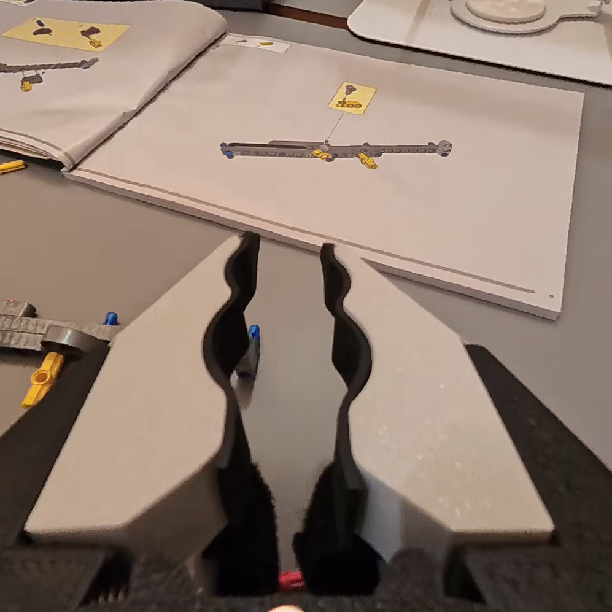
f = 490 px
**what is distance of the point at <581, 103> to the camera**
It's about 32.2 cm away.

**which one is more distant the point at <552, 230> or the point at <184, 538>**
Farther: the point at <552, 230>

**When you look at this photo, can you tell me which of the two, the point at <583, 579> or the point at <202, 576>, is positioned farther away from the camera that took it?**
The point at <202, 576>, by depth.

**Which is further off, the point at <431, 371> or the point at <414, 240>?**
The point at <414, 240>, it's more distant.

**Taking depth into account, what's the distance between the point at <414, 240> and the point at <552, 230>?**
Around 7.1 cm, point to point.

